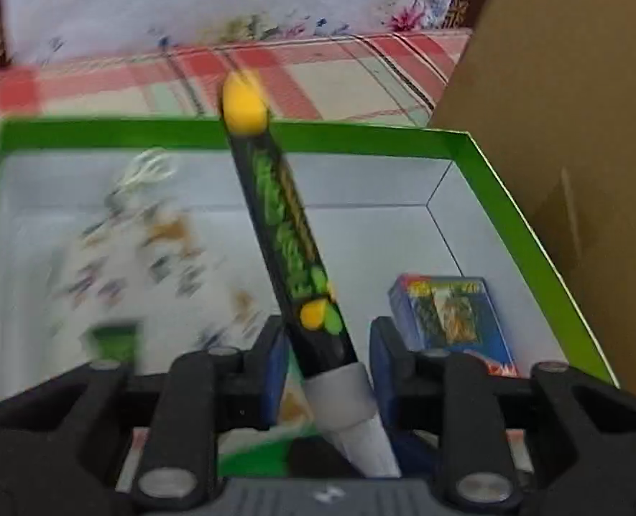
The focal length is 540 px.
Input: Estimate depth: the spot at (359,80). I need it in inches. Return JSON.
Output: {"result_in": 17.2}
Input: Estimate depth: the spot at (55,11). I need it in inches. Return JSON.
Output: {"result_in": 13.1}
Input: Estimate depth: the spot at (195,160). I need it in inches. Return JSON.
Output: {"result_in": 10.7}
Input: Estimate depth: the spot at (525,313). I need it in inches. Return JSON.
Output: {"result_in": 10.9}
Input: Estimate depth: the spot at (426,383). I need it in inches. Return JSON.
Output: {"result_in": 4.1}
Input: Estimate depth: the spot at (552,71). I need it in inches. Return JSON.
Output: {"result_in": 11.0}
